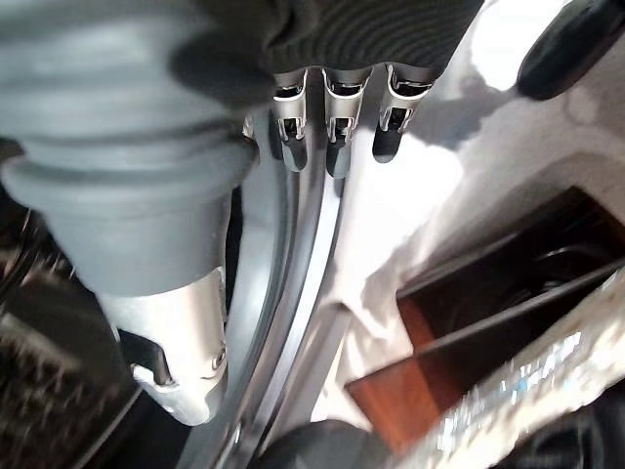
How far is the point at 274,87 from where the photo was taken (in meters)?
0.063

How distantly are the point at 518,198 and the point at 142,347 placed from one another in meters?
0.653

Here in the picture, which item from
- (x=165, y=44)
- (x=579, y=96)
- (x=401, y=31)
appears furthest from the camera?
(x=579, y=96)

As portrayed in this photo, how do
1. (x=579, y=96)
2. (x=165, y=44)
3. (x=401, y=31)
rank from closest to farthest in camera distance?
(x=165, y=44), (x=401, y=31), (x=579, y=96)

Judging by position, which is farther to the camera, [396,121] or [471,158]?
[471,158]

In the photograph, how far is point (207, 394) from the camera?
0.085m

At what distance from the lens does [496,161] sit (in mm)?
526

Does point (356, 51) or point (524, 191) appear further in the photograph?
point (524, 191)

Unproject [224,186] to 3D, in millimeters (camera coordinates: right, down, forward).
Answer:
(-15, -13, 62)

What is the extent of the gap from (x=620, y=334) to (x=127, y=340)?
188 millimetres

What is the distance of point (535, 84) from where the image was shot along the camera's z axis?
44.5 centimetres

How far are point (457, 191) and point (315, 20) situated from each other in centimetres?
58.9

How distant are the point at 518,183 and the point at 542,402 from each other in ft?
1.672

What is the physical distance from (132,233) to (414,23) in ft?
0.237

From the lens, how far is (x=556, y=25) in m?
0.392

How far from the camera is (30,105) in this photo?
0.150ft

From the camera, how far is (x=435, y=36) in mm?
71

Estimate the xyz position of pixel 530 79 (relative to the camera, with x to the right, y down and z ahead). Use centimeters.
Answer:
(33.7, -24.5, 44.5)

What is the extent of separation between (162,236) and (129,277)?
0.043 feet

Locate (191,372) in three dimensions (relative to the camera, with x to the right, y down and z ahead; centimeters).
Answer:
(-2.7, 3.2, 7.9)

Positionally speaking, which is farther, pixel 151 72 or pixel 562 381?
pixel 562 381

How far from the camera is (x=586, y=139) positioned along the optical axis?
1.567ft

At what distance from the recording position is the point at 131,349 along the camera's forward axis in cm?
7.4
